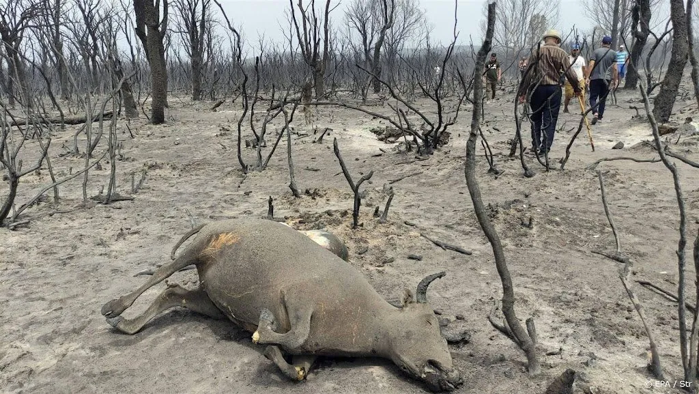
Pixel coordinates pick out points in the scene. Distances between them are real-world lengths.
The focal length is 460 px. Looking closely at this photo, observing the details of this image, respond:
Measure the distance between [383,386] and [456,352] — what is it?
0.47 metres

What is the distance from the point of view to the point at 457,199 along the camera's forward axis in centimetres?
512

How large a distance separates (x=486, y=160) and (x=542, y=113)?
0.94 metres

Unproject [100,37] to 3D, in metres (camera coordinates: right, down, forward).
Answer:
(-3.16, -2.03, 5.90)

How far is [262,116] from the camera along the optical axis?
39.5ft

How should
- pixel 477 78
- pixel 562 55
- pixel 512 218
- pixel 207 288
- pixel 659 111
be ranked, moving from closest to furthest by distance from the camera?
pixel 477 78, pixel 207 288, pixel 512 218, pixel 562 55, pixel 659 111

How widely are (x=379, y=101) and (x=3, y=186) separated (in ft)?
38.4

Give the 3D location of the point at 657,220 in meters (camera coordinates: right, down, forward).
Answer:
(2.78, 0.21, 4.19)

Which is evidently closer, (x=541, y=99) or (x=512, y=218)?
(x=512, y=218)

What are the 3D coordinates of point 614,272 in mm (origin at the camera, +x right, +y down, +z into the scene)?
(1857, 532, 3258)

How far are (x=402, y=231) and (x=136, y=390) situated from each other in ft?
8.09

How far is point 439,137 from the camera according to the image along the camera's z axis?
23.8 ft

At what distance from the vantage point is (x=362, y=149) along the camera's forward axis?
8008 mm

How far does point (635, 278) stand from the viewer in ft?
10.4

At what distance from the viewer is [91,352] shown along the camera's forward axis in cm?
236

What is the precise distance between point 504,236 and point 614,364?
1.93m

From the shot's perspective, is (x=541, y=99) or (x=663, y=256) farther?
(x=541, y=99)

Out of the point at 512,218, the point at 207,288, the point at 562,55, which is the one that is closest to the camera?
the point at 207,288

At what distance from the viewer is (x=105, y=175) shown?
21.4ft

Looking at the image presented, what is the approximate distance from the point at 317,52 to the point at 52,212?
329 inches

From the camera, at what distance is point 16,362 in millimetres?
2299

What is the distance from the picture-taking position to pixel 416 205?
5.02m

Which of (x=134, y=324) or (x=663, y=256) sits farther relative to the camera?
(x=663, y=256)
